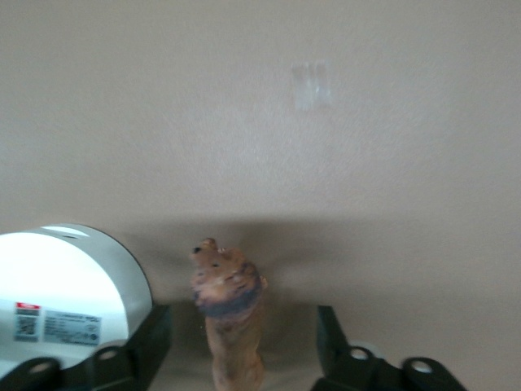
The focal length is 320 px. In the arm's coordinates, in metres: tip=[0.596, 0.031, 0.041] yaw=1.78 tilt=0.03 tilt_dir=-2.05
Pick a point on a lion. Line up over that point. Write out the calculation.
Lion: pixel (229, 285)
Where the gripper would land: (243, 318)
Gap right in the image ≈ -0.004 m
Gap up in the image ≈ 0.025 m
Image right, in the arm's axes = (cos(yaw), sin(yaw)) = (cos(1.78), sin(1.78)) = (-0.208, 0.978)
Image up, in the arm's axes = (-sin(yaw), cos(yaw)) = (-0.978, -0.208)
Move = gap right · image right + gap up · image up = -0.004 · (-0.208, 0.978) + 0.025 · (-0.978, -0.208) = (-0.024, -0.009) m
Goal = tip + move = (0.596, 0.031) + (-0.024, -0.009) = (0.572, 0.022) m
Length of the move = √((-0.024)² + (-0.009)²) = 0.026 m
Lined up to begin with (within 0.02 m)? 0.026 ≥ 0.02, so no
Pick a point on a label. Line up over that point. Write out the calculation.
Label: pixel (66, 327)
Where the gripper would land: (243, 318)
Gap right in the image ≈ -0.109 m
Gap up in the image ≈ -0.015 m
Image right, in the arm's axes = (cos(yaw), sin(yaw)) = (cos(1.78), sin(1.78)) = (-0.208, 0.978)
Image up, in the arm's axes = (-sin(yaw), cos(yaw)) = (-0.978, -0.208)
Move = gap right · image right + gap up · image up = -0.109 · (-0.208, 0.978) + (-0.015) · (-0.978, -0.208) = (0.037, -0.103) m
Goal = tip + move = (0.596, 0.031) + (0.037, -0.103) = (0.633, -0.072) m
Length of the move = √(0.037² + (-0.103)²) = 0.109 m
Lined up to begin with (within 0.02 m)? 0.109 ≥ 0.02, so no
